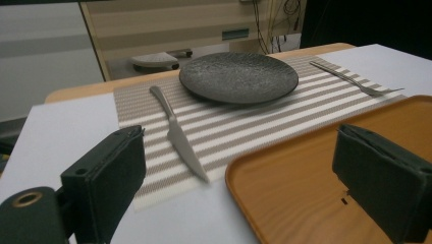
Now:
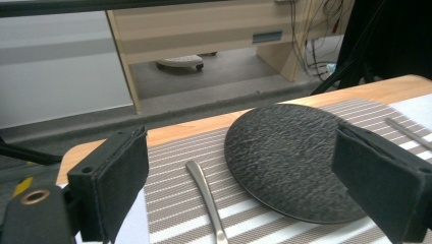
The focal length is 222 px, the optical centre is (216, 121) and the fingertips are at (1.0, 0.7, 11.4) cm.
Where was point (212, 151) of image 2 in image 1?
[172, 83]
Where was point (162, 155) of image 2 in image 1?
[131, 89]
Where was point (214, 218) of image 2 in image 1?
[168, 112]
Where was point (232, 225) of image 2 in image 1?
[182, 115]
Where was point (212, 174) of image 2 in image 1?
[170, 93]
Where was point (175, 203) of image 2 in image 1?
[140, 108]
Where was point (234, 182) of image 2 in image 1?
[188, 96]
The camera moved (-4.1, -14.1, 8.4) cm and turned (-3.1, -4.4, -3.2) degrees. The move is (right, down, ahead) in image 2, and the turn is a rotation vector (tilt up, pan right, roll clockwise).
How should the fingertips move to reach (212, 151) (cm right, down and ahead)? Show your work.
Match in image 1: (172, 83)
Lens distortion: small
With the camera's turn undone = (172, 83) rotated by (3.1, 4.4, 3.2) degrees = (192, 69)
Shift in y = 69 − 151 = -82 px
Pixels from centre = 69 − 121 = -52 px
Depth = (focal length × move down − pixels from centre × move ahead) ÷ shift = (222 × (-14.1) − (-52) × 8.4) ÷ (-82) = (-3130.2 − (-436.8)) ÷ (-82) = -2693.4 ÷ (-82) = 32.8 cm
Right of the camera = (x − centre x) × depth ÷ focal length = (212 − 216) × 32.8 ÷ 222 = -0.6 cm
Down from the camera = (y − centre y) × depth ÷ focal length = (151 − 121) × 32.8 ÷ 222 = 4.4 cm
Offset = (right, down, depth) − fingertips = (-0.6, 4.4, 32.8) − (1.0, 0.7, 11.4) = (-1.6, 3.7, 21.4) cm
Between the fingers? no
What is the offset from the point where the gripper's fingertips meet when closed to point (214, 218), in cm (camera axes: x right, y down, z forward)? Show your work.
Match in image 1: (168, 112)
Lens distortion: small
With the camera's turn undone = (168, 112) rotated by (3.1, 4.4, 3.2) degrees = (186, 98)
Shift in y = 98 − 218 = -120 px
Pixels from centre = 98 − 121 = -23 px
Depth = (focal length × move down − pixels from centre × move ahead) ÷ shift = (222 × (-14.1) − (-23) × 8.4) ÷ (-120) = (-3130.2 − (-193.2)) ÷ (-120) = -2937 ÷ (-120) = 24.5 cm
Right of the camera = (x − centre x) × depth ÷ focal length = (214 − 216) × 24.5 ÷ 222 = -0.2 cm
Down from the camera = (y − centre y) × depth ÷ focal length = (218 − 121) × 24.5 ÷ 222 = 10.7 cm
Offset = (right, down, depth) − fingertips = (-0.2, 10.7, 24.5) − (1.0, 0.7, 11.4) = (-1.2, 10.0, 13.1) cm
Between the fingers? no
